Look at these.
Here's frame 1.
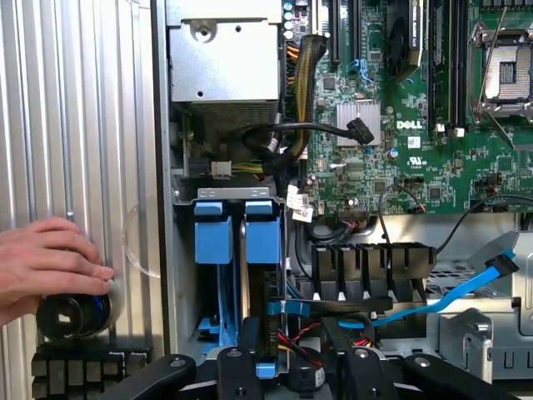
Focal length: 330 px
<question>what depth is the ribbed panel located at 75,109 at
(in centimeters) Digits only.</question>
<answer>36.2</answer>
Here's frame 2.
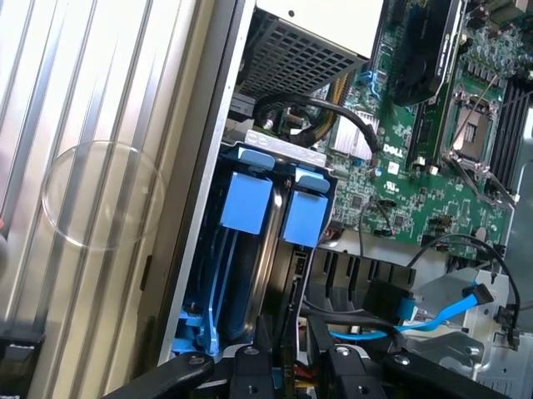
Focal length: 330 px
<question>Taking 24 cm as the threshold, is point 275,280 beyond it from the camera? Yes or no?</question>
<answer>No</answer>
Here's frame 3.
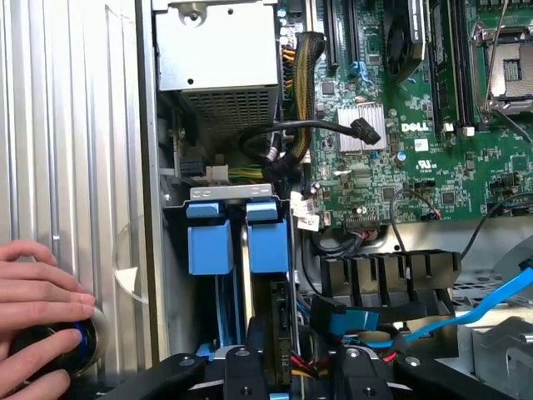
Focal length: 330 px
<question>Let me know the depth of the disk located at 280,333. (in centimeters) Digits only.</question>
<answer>18.2</answer>
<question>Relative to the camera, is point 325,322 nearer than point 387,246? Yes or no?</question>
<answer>Yes</answer>
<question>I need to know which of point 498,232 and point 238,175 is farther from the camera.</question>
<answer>point 498,232</answer>
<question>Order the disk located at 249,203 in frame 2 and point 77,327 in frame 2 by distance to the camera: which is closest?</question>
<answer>disk located at 249,203 in frame 2</answer>
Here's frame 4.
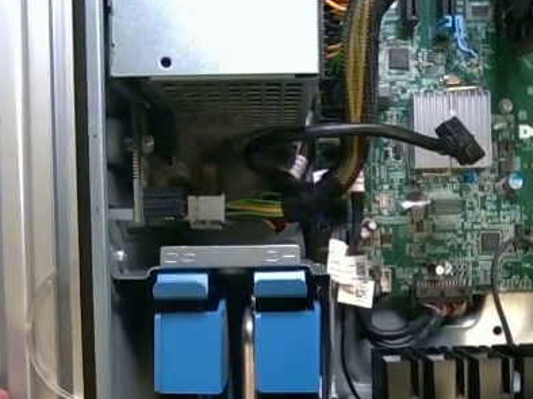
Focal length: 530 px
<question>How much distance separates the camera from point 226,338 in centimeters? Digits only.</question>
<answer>17.5</answer>
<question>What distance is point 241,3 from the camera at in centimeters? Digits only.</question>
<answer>16.5</answer>
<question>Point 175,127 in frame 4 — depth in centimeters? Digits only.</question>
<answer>20.7</answer>
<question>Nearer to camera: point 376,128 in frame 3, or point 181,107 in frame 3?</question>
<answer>point 181,107 in frame 3</answer>
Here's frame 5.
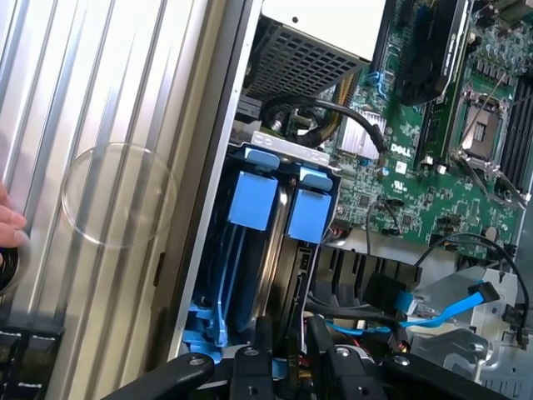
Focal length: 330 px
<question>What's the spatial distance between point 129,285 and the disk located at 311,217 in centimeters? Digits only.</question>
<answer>20.8</answer>
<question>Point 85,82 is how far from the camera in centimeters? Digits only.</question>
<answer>28.5</answer>
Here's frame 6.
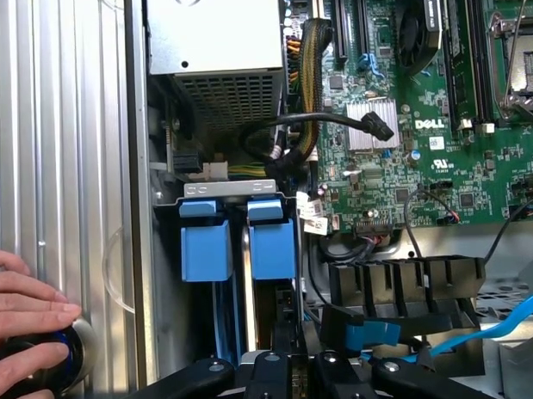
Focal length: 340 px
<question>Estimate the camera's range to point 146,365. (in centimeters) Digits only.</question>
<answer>14.5</answer>
